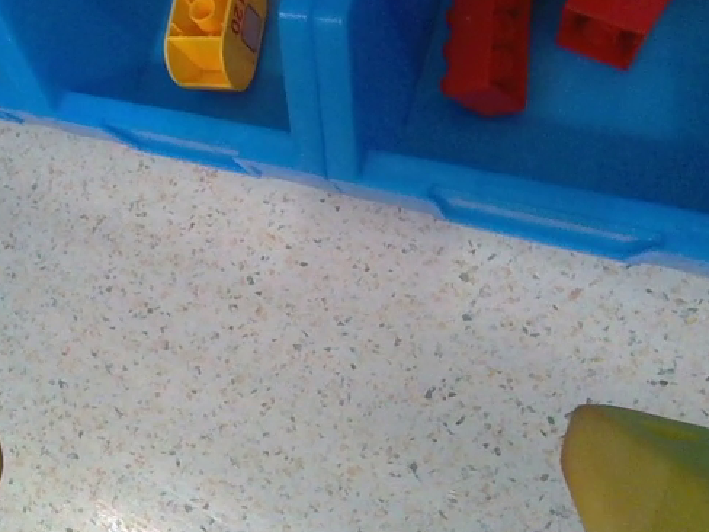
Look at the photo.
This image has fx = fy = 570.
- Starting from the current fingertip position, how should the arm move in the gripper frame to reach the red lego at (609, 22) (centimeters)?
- right: 12.6cm, up: 4.7cm, forward: 15.8cm
